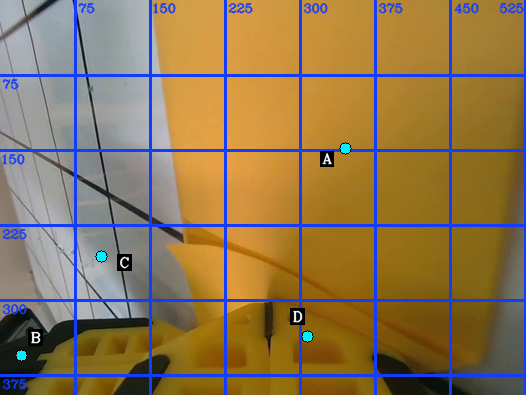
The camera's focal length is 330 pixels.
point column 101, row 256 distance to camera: 22 cm
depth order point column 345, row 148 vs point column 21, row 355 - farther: point column 21, row 355
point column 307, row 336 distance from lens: 7 cm
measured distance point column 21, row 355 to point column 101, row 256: 11 cm
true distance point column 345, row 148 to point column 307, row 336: 4 cm
